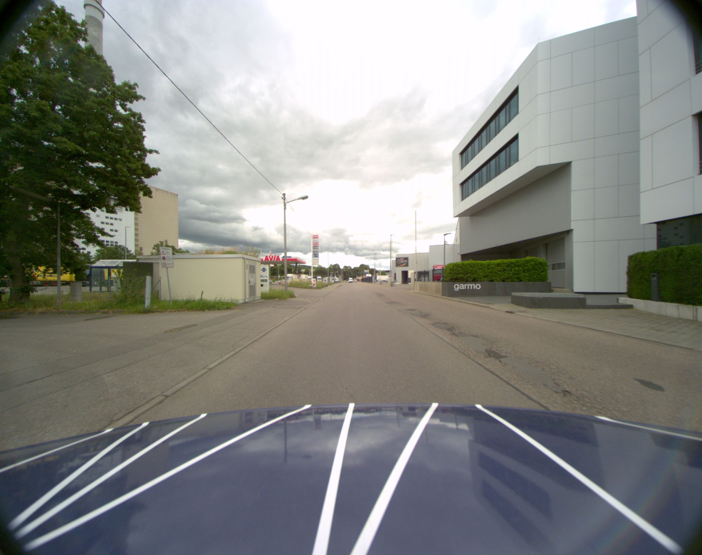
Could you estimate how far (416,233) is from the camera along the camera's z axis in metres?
28.9

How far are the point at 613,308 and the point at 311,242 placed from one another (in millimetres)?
42835

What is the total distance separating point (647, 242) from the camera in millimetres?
14093

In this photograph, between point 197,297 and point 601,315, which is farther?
point 197,297

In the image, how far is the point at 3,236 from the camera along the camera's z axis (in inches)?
439

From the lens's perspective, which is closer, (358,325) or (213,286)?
(358,325)

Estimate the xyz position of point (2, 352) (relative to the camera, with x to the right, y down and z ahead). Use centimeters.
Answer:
(-788, 162, 556)

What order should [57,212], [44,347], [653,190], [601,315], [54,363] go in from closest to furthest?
[54,363] → [44,347] → [601,315] → [653,190] → [57,212]

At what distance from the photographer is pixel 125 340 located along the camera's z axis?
673 cm

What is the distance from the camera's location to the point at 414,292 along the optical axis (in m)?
25.8

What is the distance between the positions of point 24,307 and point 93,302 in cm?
231

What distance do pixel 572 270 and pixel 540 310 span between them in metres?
7.81

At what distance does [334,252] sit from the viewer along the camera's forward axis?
60.0m

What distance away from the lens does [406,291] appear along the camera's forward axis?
89.8 feet

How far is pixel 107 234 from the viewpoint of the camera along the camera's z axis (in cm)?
1475

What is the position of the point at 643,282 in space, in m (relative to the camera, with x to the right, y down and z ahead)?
(10.90, 0.09, 9.24)

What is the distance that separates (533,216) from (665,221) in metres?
9.60

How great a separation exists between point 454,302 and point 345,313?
307 inches

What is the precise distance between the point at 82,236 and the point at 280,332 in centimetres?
1458

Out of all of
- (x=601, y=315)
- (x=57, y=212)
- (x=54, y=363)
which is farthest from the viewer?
(x=57, y=212)

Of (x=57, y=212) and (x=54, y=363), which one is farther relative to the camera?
(x=57, y=212)

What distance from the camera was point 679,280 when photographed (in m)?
7.73

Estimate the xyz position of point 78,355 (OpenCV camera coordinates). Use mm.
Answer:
(-5974, 1649, 5385)
